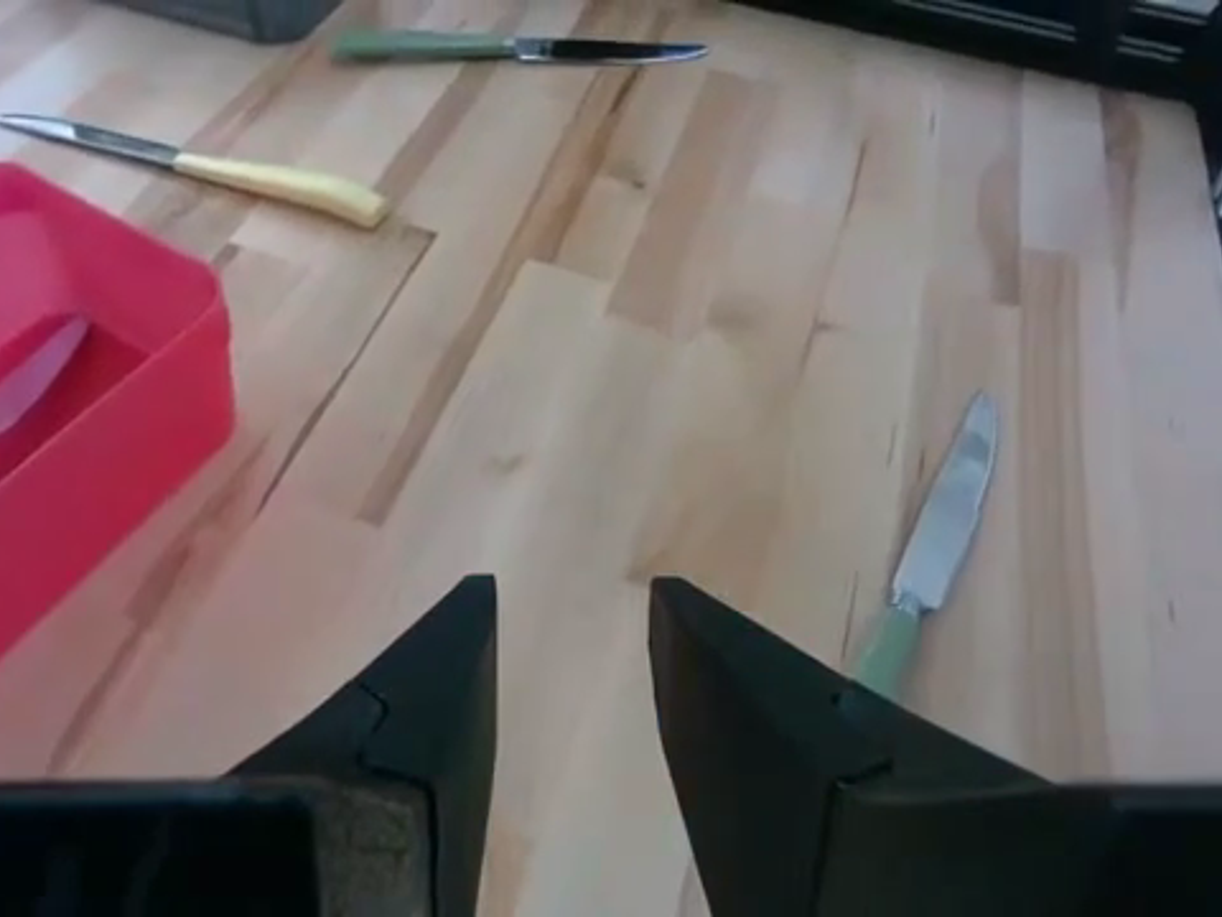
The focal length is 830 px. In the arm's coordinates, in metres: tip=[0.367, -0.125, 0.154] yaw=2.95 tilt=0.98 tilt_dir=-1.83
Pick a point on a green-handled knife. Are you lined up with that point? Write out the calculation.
Green-handled knife: pixel (948, 518)
Where the gripper would land, going straight down: (488, 854)
Error right in the image ≈ 0.171 m
Error up in the image ≈ 0.116 m
Image right, in the arm's axes = (cos(yaw), sin(yaw)) = (cos(2.95), sin(2.95)) = (-0.982, 0.190)
Image up, in the arm's axes = (-sin(yaw), cos(yaw)) = (-0.190, -0.982)
Move = error right * image right + error up * image up = 0.171 * (-0.982, 0.190) + 0.116 * (-0.190, -0.982) = (-0.190, -0.081) m
New position = tip + move = (0.367, -0.125) + (-0.190, -0.081) = (0.177, -0.206) m
Distance to move = sqrt((-0.190)^2 + (-0.081)^2) = 0.207 m
Lined up (within 0.02 m)? 0.207 >= 0.02, so no
